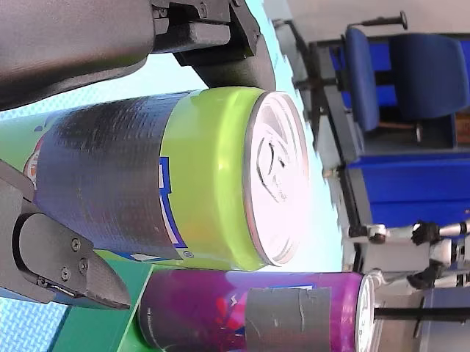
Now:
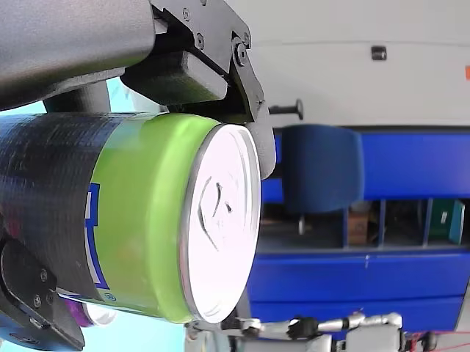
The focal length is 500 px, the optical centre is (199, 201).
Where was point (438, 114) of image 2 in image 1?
out of view
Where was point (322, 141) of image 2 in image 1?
[427, 49]
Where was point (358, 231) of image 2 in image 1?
[464, 131]
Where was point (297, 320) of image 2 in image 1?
[419, 225]
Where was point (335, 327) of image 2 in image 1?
[454, 231]
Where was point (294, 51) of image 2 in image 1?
out of view
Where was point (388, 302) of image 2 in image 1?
out of view
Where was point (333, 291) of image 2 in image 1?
[446, 190]
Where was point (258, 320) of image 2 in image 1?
[383, 226]
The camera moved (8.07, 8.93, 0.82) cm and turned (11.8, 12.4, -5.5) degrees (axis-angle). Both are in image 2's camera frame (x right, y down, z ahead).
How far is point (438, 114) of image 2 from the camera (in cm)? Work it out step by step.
In image 1: out of view, so can't triangulate
Depth: about 230.9 cm
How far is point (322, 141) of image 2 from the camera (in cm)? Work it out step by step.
In image 1: (427, 49)
Lens distortion: too large to triangulate
Depth: about 231.0 cm
